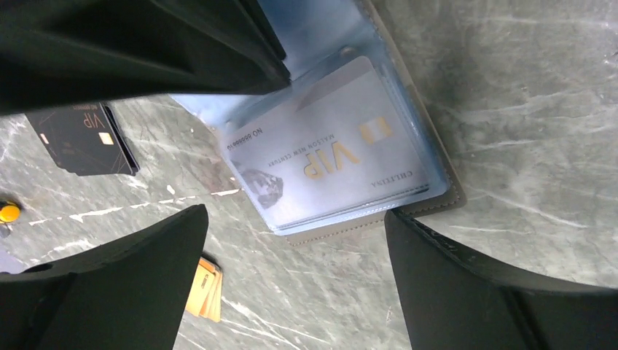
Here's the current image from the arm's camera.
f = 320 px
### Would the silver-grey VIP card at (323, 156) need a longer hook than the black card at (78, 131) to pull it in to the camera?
no

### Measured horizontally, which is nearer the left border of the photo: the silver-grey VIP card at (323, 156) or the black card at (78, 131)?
the black card

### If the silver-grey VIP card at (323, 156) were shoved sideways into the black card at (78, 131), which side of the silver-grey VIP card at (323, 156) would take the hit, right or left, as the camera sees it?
left

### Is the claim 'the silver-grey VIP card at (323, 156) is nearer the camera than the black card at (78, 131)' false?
no

